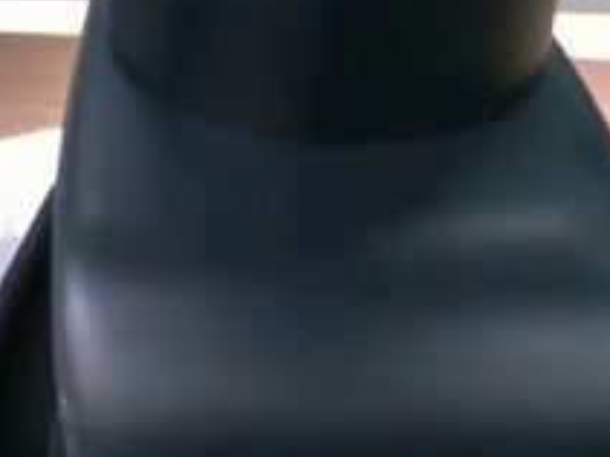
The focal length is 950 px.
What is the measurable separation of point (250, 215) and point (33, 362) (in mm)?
37

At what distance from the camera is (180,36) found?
6.4 cm

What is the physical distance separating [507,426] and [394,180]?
17mm

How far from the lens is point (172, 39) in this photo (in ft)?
0.210

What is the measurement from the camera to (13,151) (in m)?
0.399

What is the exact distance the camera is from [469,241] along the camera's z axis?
0.202ft

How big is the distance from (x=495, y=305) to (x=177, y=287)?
2.0cm

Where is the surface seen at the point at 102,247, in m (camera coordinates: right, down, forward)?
(-0.013, 0.001, 0.059)

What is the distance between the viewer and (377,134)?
64 millimetres

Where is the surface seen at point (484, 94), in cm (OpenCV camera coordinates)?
(1.2, -0.9, 6.6)

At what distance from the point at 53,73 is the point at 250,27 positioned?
0.613 meters

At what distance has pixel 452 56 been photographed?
2.49 inches

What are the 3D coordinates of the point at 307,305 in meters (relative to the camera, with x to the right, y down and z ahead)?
(0.000, 0.005, 0.059)

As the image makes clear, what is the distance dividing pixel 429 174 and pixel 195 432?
2.3cm

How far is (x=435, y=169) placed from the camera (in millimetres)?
64

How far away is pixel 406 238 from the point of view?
6.1 cm

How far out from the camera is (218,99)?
0.064 meters
